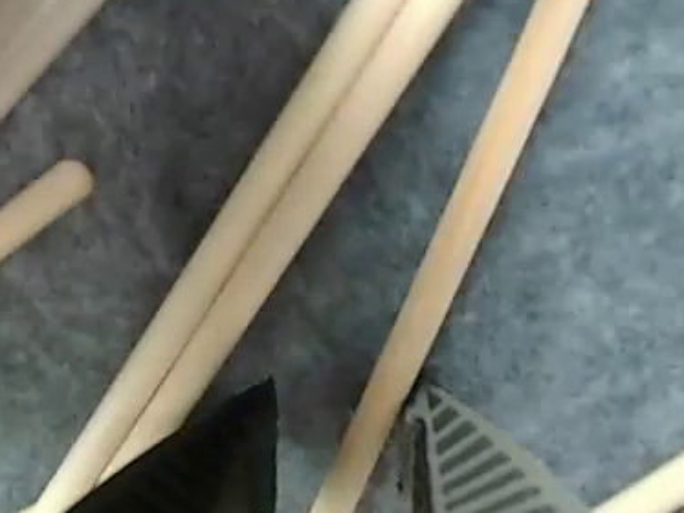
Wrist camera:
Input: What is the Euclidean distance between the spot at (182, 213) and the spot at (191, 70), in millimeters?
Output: 19mm
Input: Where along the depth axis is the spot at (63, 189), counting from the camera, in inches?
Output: 4.3in
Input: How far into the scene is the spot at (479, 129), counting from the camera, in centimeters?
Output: 10.7cm
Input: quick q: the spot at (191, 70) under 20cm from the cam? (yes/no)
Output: yes
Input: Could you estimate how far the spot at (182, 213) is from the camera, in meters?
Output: 0.113m
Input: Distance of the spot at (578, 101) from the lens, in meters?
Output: 0.106m
